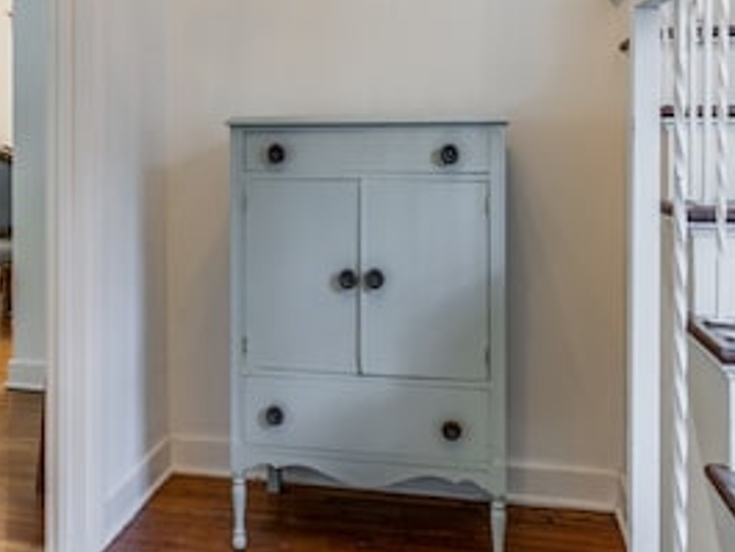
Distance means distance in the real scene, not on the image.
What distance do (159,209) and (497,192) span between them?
1.12 metres

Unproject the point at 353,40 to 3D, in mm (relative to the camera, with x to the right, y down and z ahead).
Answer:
(-47, -763, 2564)

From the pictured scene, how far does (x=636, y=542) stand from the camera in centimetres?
134

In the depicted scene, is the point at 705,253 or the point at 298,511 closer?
the point at 705,253

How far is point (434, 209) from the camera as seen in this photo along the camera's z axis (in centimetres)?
219

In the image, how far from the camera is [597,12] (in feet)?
8.09

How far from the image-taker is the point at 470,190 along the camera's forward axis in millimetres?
2170

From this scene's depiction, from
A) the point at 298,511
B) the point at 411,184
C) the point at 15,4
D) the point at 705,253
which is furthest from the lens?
the point at 15,4

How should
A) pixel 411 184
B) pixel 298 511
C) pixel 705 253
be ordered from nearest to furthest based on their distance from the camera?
pixel 705 253 → pixel 411 184 → pixel 298 511

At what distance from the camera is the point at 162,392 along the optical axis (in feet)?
9.02

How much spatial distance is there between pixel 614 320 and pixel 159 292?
142 cm

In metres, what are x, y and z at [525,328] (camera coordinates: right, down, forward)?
(0.48, 0.15, 2.63)

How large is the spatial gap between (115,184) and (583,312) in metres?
1.45

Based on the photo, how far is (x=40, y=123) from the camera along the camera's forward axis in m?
3.63

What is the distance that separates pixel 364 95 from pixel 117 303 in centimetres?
100

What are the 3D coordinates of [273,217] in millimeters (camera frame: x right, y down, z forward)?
(-264, -167, 2244)

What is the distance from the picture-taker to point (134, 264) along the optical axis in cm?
246

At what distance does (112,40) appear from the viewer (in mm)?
2204

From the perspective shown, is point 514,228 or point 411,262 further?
point 514,228

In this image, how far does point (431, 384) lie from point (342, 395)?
24 cm

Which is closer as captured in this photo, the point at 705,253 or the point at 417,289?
the point at 705,253

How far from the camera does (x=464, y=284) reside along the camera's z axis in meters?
2.21

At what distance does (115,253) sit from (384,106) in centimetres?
95
